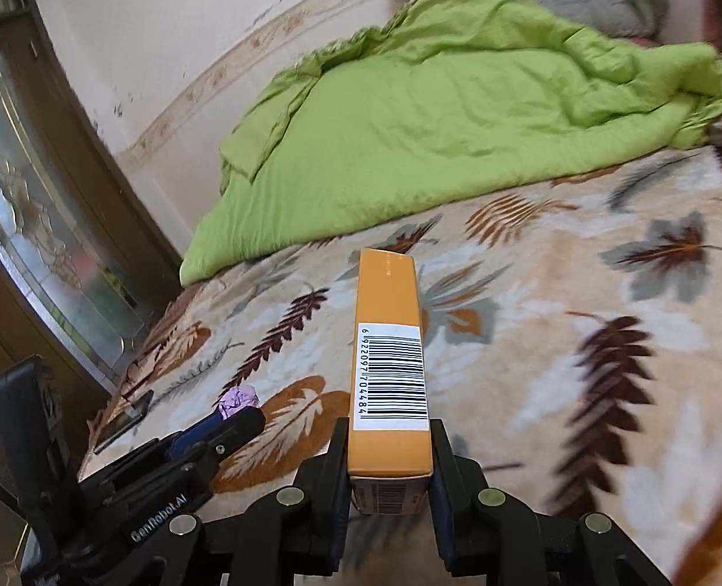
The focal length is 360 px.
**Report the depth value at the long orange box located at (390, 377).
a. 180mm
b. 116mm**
b

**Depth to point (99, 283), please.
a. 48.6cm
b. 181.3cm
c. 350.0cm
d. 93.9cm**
d

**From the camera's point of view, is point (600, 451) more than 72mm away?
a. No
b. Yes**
b

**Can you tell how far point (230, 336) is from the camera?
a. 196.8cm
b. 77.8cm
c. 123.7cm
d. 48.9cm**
d

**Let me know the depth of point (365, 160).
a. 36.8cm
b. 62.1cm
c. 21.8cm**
b

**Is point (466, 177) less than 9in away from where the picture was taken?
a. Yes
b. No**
b

